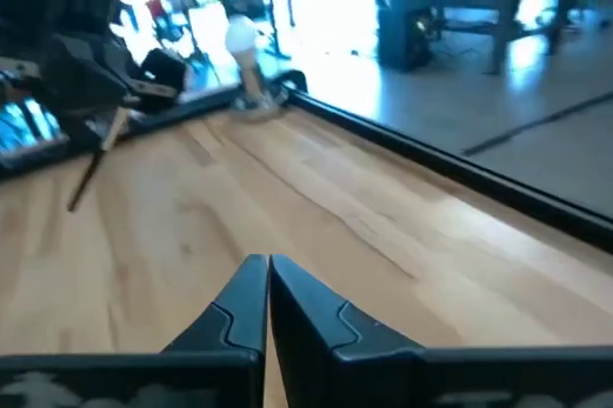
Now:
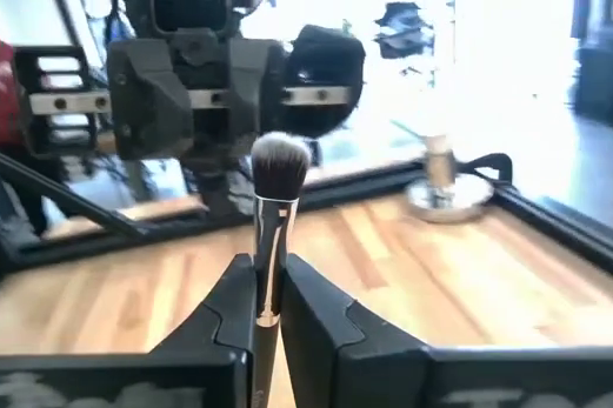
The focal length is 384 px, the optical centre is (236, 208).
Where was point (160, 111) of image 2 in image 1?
moved
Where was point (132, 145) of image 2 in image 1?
moved
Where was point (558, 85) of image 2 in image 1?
[368, 42]
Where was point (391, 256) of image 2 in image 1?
[220, 146]
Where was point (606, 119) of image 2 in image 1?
[400, 67]
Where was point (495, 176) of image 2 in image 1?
[294, 87]
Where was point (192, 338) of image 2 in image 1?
on the gripper
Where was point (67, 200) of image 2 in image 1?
out of view
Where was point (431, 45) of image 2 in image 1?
[270, 10]
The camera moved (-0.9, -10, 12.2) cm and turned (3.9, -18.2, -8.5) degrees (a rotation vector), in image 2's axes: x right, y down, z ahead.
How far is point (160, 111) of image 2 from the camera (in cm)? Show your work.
In image 1: it moved, so can't triangulate
Depth ≈ 15.8 cm
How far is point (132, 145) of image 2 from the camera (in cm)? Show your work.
In image 1: it moved, so can't triangulate
Depth ≈ 18.9 cm
